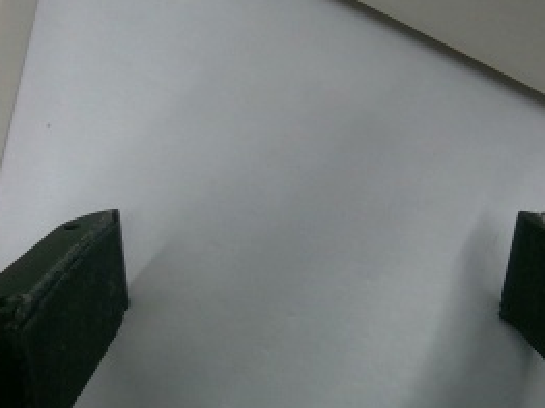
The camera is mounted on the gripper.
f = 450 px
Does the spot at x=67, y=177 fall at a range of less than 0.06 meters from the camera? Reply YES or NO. NO
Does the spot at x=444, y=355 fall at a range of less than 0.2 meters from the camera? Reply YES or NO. YES
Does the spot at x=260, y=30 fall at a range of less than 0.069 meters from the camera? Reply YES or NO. NO
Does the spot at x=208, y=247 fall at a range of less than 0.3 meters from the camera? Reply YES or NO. YES
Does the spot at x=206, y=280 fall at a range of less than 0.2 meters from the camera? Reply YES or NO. YES
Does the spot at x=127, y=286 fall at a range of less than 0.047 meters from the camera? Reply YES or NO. NO
